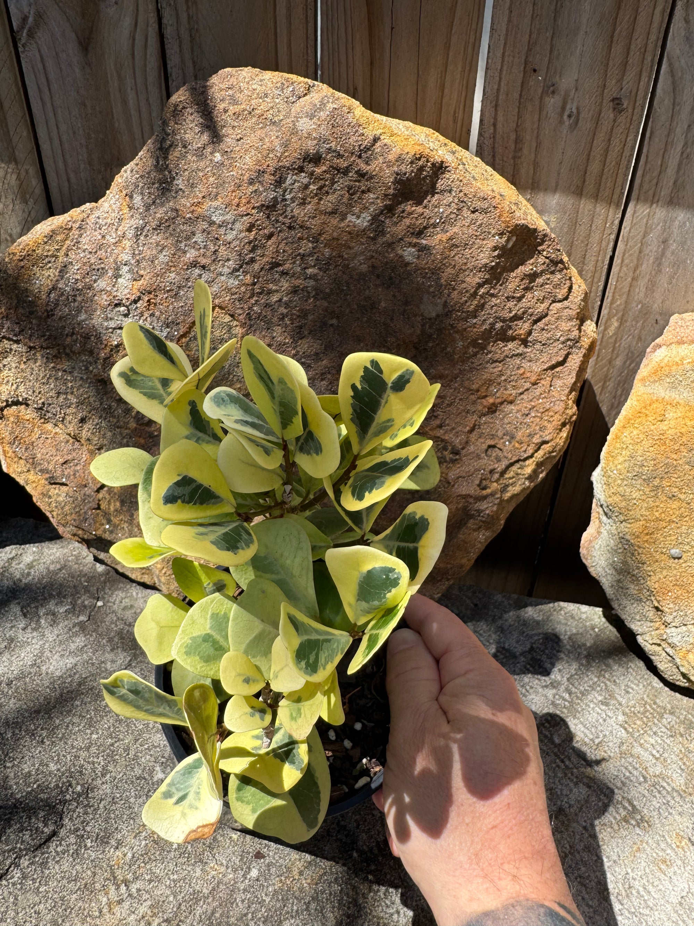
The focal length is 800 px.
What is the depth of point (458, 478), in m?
0.65
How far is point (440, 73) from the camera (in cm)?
61.4
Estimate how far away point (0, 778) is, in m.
0.58
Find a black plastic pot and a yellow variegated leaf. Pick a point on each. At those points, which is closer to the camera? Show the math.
Black plastic pot: pixel (186, 751), depth ≈ 49.2 cm
Yellow variegated leaf: pixel (289, 804), depth ≈ 43.2 cm
Compare the depths: 43.2 < 49.2
Closer to the camera: yellow variegated leaf
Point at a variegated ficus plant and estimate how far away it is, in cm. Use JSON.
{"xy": [277, 554], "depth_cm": 38.2}
